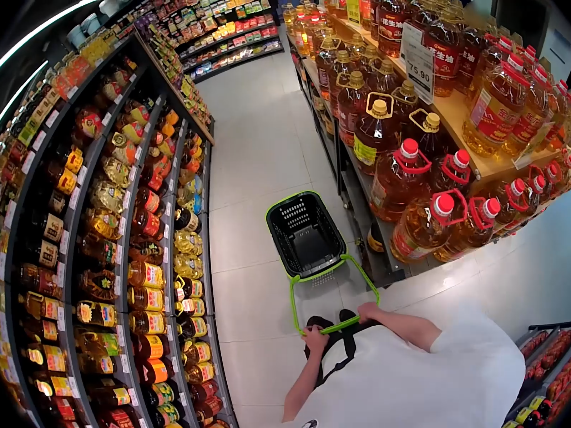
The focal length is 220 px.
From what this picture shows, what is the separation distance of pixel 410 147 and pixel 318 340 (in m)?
0.67

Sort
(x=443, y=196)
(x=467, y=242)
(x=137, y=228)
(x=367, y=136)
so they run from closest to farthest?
1. (x=443, y=196)
2. (x=467, y=242)
3. (x=367, y=136)
4. (x=137, y=228)

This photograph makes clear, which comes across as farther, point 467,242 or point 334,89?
point 334,89

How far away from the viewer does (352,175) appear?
1375mm

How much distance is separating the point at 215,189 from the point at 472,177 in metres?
2.18

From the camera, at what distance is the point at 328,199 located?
5.966 ft

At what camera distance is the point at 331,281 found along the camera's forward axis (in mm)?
1574

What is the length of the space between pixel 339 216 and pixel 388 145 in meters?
1.08

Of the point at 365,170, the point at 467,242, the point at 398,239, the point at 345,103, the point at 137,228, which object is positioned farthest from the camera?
the point at 137,228

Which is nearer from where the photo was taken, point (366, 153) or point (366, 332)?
point (366, 332)

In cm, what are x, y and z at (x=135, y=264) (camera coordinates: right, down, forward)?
(-92.3, 31.2, 108.6)

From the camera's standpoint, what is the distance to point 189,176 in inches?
71.83

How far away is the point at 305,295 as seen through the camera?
5.078 ft

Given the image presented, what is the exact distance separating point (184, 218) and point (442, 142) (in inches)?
69.87

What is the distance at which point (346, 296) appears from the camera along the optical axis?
1.48 meters

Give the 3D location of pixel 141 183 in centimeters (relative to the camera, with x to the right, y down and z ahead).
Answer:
(-103.3, -21.1, 130.7)

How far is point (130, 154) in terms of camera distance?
3.618 feet

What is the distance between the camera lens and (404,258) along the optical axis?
2.239ft

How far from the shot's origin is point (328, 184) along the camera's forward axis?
6.104 ft

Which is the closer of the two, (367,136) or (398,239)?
(398,239)

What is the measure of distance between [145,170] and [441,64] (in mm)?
1802

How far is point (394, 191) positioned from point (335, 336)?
52.6cm

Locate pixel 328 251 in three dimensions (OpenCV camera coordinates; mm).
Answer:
(326, 285, 1614)
